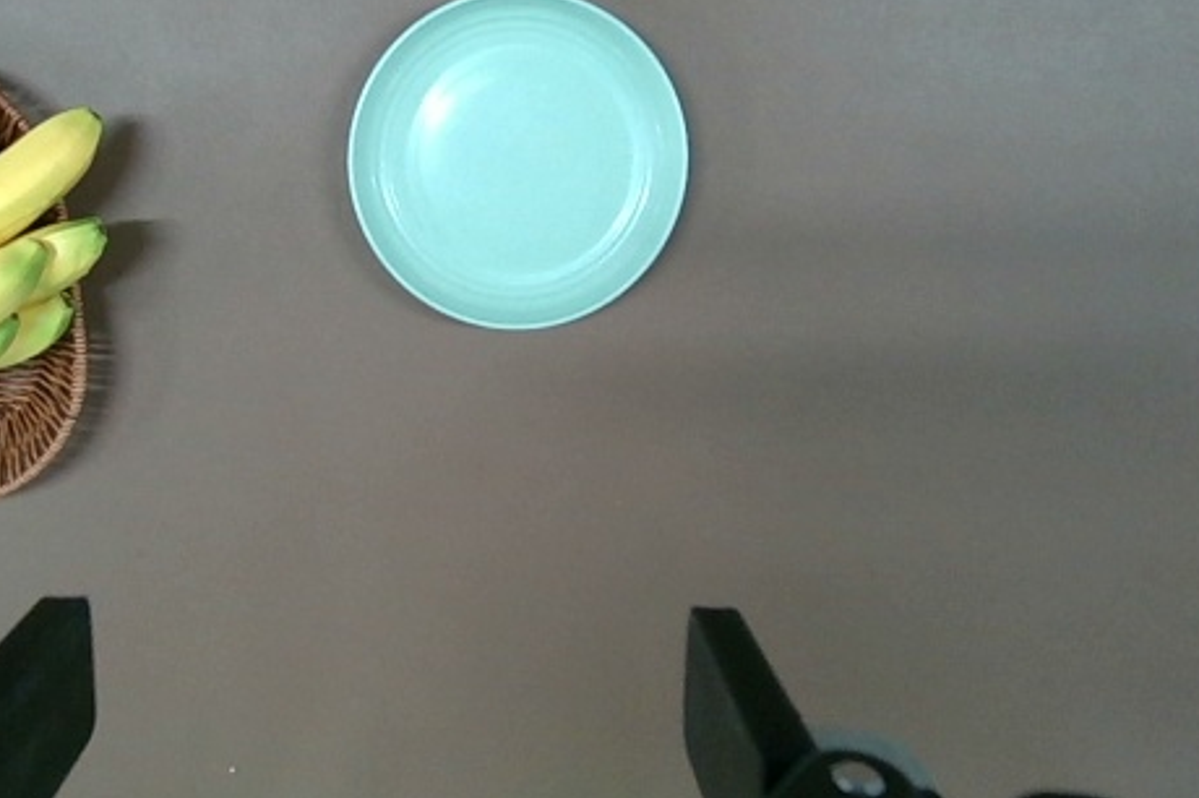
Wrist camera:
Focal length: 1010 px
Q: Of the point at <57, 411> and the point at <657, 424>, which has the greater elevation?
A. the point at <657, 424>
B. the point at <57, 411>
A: B. the point at <57, 411>
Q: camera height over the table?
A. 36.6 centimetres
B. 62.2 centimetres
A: B. 62.2 centimetres
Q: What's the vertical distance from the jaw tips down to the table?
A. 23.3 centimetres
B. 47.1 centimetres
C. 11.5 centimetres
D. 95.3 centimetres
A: B. 47.1 centimetres
